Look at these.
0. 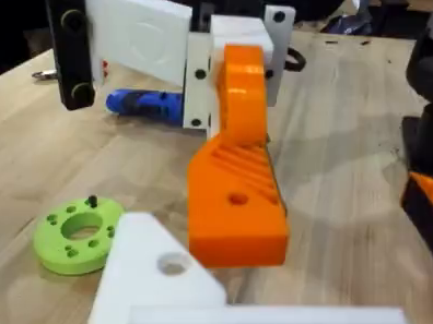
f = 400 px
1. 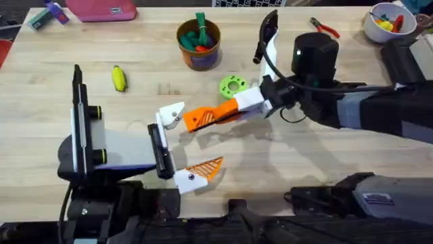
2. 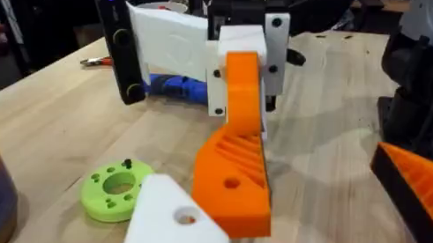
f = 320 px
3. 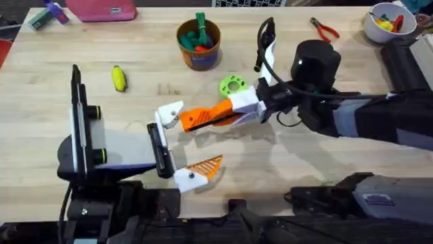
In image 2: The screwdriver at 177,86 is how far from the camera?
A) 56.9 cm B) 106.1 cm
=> A
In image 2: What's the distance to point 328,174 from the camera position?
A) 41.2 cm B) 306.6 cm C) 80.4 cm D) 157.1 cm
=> A
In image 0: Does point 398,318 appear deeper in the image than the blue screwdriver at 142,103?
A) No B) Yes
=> A
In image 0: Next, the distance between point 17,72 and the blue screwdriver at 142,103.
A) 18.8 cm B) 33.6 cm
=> B
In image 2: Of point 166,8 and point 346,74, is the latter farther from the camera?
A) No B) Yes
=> A
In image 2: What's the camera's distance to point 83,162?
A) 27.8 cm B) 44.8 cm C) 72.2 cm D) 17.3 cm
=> B
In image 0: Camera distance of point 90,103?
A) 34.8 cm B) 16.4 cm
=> A
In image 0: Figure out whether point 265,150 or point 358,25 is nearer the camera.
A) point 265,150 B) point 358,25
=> A
